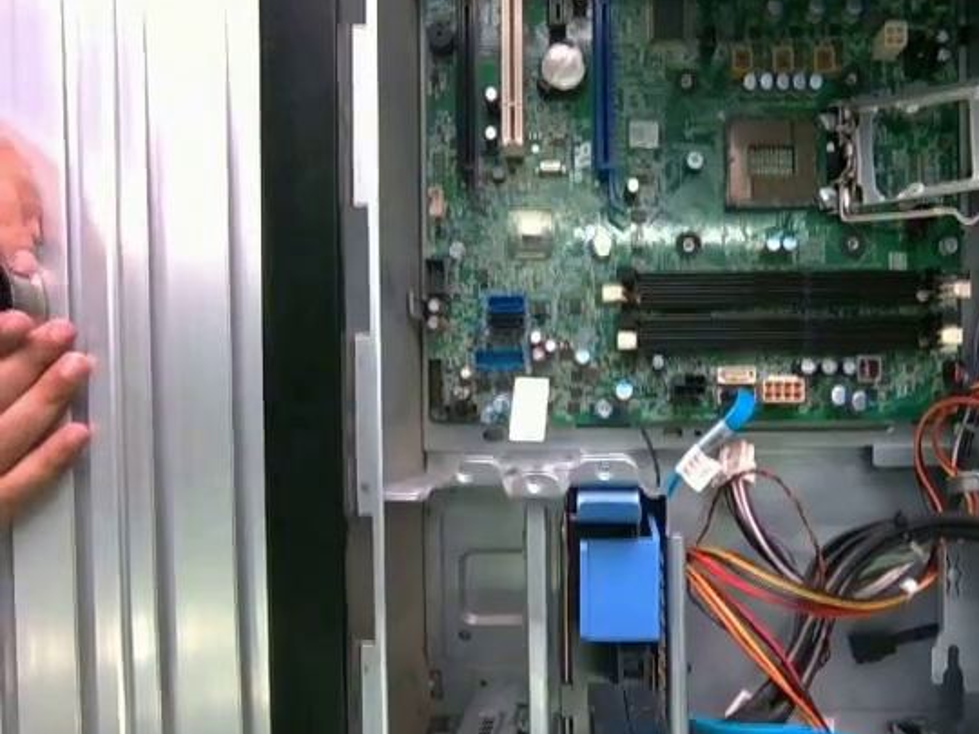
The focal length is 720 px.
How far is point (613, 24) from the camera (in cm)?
32.4
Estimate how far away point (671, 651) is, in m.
0.197
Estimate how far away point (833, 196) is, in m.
0.324
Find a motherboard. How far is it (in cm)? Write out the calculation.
Pixel: (682, 216)
Opposite edges: (426, 210), (950, 210)
Size in pixels = 950 - 426 = 524 px
True size ≈ 23.0 cm
Distance from the camera = focal length * true size / size in pixels = 720 * 23.0 / 524 = 31.6 cm
